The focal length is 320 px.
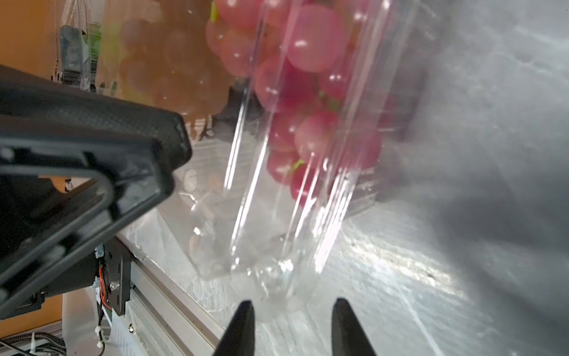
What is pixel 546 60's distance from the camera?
91 mm

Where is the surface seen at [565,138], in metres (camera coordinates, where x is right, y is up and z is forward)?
(0.083, 0.011, 0.091)

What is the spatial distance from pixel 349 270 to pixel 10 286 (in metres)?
0.121

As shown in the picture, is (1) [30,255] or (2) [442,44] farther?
(2) [442,44]

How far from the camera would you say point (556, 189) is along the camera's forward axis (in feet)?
0.309

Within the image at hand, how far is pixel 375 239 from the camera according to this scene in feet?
0.464

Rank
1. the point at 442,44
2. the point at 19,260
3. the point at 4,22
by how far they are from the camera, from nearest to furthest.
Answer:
the point at 19,260 → the point at 442,44 → the point at 4,22

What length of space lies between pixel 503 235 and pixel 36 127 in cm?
13.7

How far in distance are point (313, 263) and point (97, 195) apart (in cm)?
10.4

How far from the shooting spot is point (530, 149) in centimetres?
9.7

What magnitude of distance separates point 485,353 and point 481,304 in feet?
0.049

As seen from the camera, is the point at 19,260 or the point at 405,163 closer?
the point at 19,260

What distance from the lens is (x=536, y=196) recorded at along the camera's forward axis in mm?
98

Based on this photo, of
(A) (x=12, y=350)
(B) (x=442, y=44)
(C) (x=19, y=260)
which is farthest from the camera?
(A) (x=12, y=350)

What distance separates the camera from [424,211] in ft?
0.408

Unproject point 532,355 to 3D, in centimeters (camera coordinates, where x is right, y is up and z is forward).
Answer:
(7.7, -5.0, 10.4)

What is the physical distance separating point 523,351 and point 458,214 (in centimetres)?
4.2

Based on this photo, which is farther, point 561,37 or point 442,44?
point 442,44

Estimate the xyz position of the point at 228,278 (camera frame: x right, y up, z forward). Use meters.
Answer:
(-0.038, -0.063, 0.230)

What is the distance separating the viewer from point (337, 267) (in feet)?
0.520

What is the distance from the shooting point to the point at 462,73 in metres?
0.108

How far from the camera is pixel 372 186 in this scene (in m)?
0.140
